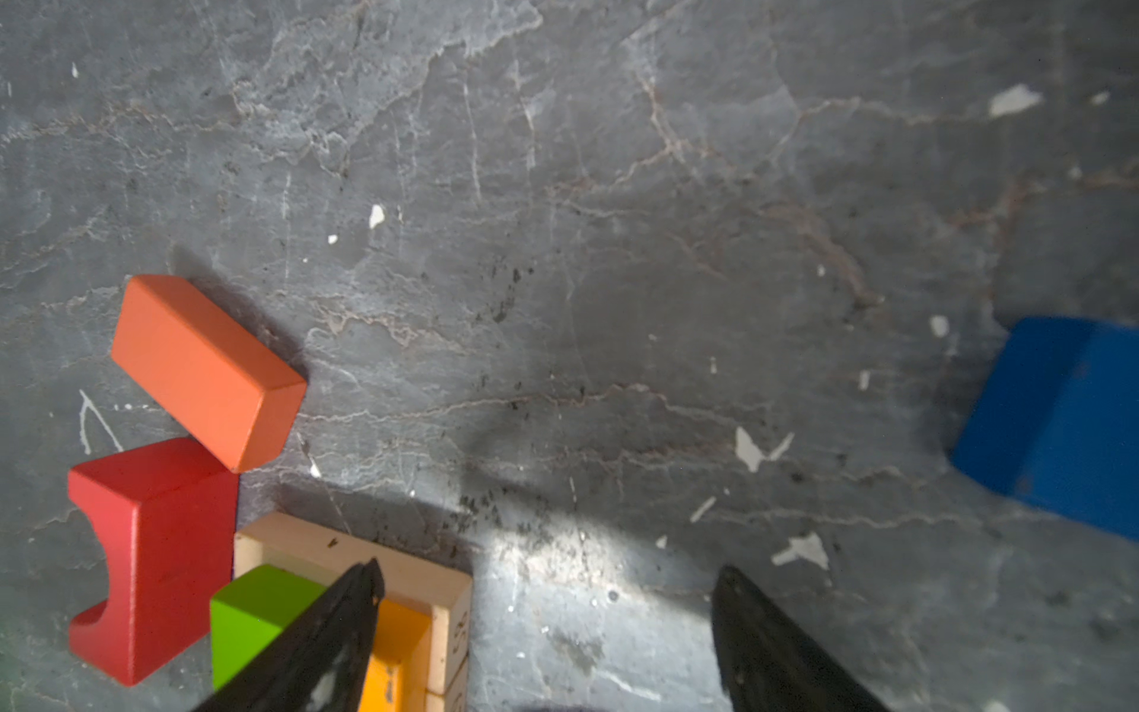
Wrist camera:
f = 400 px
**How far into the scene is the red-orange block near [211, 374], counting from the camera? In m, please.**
0.115 meters

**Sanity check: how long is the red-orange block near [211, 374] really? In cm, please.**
6.3 centimeters

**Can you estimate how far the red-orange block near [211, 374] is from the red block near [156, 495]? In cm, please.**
3.6 centimeters

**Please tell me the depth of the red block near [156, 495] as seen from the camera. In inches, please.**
4.5 inches

